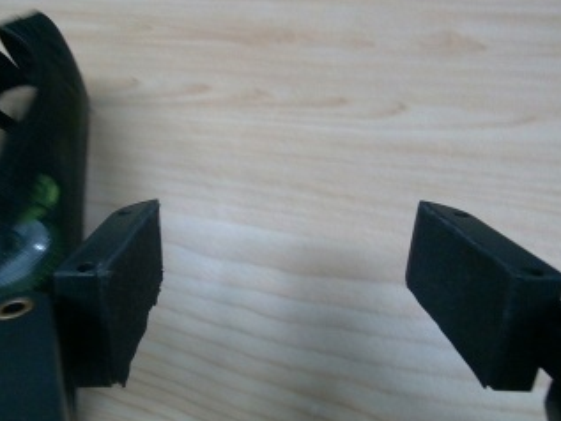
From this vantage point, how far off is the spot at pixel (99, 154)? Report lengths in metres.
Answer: about 0.210 m
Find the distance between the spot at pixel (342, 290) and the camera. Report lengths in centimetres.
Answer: about 16.2 cm
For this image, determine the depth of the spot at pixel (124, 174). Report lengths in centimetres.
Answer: about 20.1 cm
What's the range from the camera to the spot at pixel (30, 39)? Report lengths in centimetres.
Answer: about 17.5 cm
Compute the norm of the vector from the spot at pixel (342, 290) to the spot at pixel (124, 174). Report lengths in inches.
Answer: about 5.0 in
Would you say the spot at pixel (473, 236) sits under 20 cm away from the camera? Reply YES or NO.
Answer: YES
